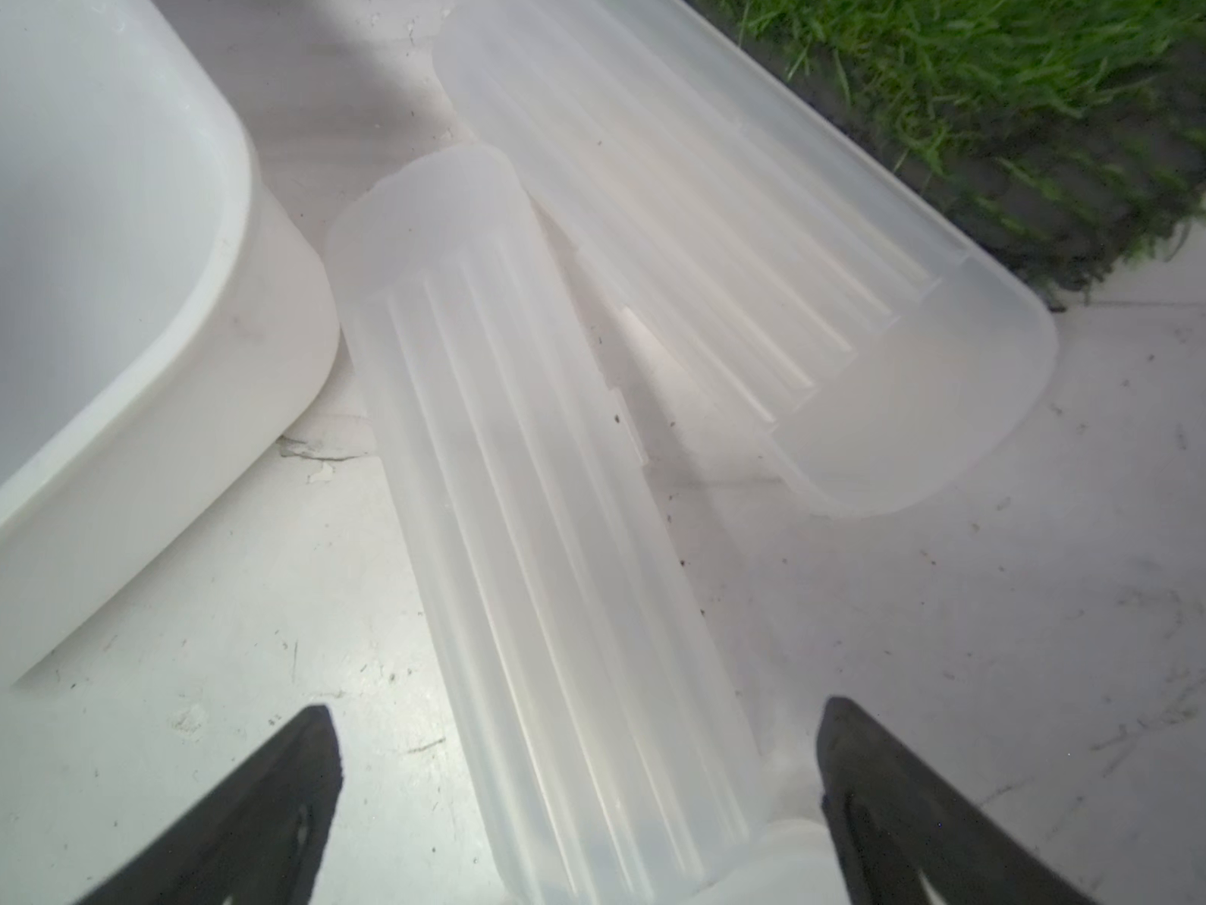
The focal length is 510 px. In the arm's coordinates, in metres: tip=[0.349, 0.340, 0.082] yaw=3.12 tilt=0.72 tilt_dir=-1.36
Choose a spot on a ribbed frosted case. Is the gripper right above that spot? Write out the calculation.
Ribbed frosted case: pixel (601, 723)
Going straight down, the gripper lands at: (612, 670)
Gap right in the image ~ -0.004 m
Gap up in the image ~ -0.014 m
Image right, in the arm's axes = (cos(yaw), sin(yaw)) = (cos(3.12), sin(3.12)) = (-1.000, 0.022)
Image up, in the arm's axes = (-sin(yaw), cos(yaw)) = (-0.022, -1.000)
Move = gap right * image right + gap up * image up = -0.004 * (-1.000, 0.022) + (-0.014) * (-0.022, -1.000) = (0.004, 0.014) m
Goal = tip + move = (0.349, 0.340) + (0.004, 0.014) = (0.353, 0.354) m
Distance to move = sqrt(0.004**2 + 0.014**2) = 0.015 m
Lined up (within 0.02 m)? 0.015 < 0.02, so yes
